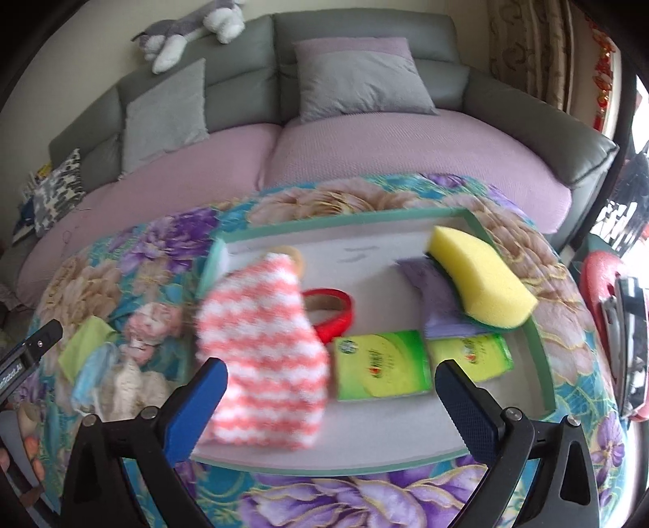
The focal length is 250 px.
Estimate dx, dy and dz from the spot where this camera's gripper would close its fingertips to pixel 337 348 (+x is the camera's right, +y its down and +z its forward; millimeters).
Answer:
(5, 7, 45)

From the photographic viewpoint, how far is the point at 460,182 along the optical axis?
13.13 inches

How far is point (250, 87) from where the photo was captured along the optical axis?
657mm

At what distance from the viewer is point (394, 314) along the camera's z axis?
0.21 m

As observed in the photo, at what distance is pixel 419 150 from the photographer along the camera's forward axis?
1.367 ft

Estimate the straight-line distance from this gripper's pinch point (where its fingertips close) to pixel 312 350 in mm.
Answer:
38

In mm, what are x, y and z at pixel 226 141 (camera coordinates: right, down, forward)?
(-298, -422, 593)

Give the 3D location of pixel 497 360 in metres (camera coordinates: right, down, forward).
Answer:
(0.125, 0.054, 0.149)

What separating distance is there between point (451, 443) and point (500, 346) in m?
0.08

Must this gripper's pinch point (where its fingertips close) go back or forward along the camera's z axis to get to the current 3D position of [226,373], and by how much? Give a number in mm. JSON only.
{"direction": "back", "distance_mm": 23}

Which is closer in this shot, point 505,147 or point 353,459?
point 353,459

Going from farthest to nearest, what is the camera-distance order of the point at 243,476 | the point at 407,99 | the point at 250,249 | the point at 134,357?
the point at 407,99 → the point at 250,249 → the point at 134,357 → the point at 243,476

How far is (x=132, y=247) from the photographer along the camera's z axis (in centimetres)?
33.4

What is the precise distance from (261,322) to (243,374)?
39mm

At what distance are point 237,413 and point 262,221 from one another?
0.24 meters

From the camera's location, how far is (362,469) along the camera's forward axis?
0.423ft

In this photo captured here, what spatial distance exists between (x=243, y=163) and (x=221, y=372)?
0.53m

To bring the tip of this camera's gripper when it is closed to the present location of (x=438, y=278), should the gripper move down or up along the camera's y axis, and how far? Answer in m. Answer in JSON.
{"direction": "up", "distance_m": 0.043}

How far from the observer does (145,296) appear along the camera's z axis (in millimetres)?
263

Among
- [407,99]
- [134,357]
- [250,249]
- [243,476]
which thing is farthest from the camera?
[407,99]

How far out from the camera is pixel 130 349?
192 millimetres

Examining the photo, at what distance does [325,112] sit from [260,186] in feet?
1.11

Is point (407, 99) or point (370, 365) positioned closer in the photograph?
point (370, 365)

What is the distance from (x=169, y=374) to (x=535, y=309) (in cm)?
36.2

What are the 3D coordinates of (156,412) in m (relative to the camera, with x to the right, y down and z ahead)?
(-0.059, 0.043, 0.063)

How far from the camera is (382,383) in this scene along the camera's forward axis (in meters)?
0.15

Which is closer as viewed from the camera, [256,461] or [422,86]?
[256,461]
